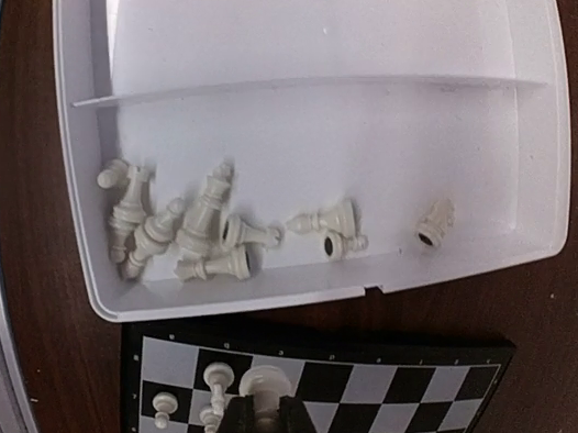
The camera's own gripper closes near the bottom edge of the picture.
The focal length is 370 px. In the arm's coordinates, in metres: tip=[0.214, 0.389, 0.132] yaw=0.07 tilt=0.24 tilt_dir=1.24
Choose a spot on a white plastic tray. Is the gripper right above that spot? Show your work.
White plastic tray: at (391, 81)
Where the gripper would land: (265, 416)
Offset right in the picture: about 0.082 m
Offset up in the picture: about 0.106 m
Picture right, in the arm's axes = (cos(yaw), sin(yaw)) = (cos(0.07), sin(0.07)) = (0.998, 0.070)
Picture up, in the arm's axes = (-sin(yaw), cos(yaw)) = (-0.070, 0.998)
Move = offset right * picture right + offset up * picture up = 0.082 * (0.998, 0.070) + 0.106 * (-0.070, 0.998) = (0.074, 0.112) m
Target = tip + move = (0.214, 0.389) + (0.074, 0.112) = (0.288, 0.501) m
Distance to move = sqrt(0.074^2 + 0.112^2) = 0.134 m
Lined up (within 0.02 m)? 0.134 >= 0.02, so no
